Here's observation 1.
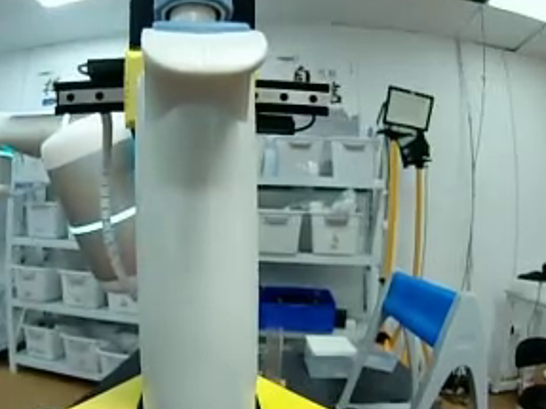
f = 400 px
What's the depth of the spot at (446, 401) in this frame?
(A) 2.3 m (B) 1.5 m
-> A
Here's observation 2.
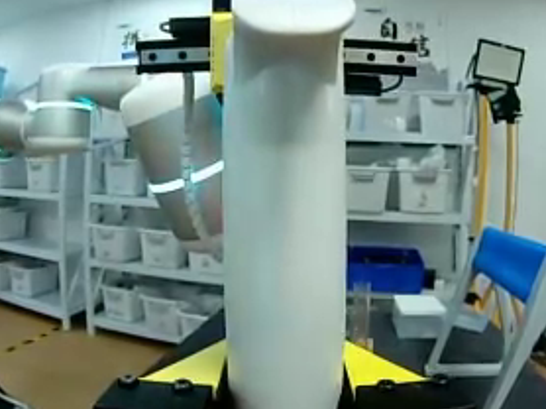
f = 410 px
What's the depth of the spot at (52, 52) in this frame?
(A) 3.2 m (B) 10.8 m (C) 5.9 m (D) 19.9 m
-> A
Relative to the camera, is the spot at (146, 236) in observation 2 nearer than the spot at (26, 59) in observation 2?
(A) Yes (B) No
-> A
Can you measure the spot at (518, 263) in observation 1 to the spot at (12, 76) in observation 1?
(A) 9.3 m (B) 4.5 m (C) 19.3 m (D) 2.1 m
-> B
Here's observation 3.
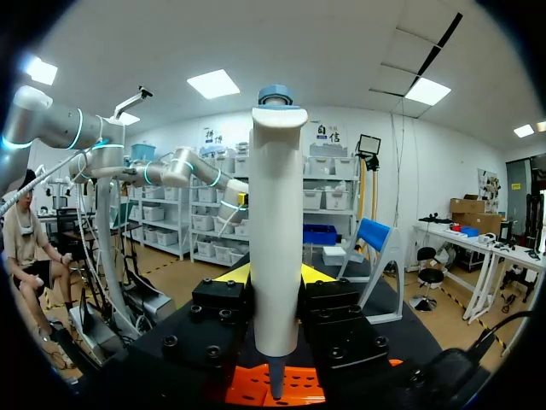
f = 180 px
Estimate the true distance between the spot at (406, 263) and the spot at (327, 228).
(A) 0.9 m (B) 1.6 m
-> B
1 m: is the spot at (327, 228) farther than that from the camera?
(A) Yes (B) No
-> A
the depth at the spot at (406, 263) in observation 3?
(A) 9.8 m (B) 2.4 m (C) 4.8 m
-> B
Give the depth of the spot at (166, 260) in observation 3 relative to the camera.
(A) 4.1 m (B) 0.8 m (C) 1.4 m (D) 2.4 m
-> D
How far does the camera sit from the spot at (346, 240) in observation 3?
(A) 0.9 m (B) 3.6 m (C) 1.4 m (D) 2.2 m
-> D
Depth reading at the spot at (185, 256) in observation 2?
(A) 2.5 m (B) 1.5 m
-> A
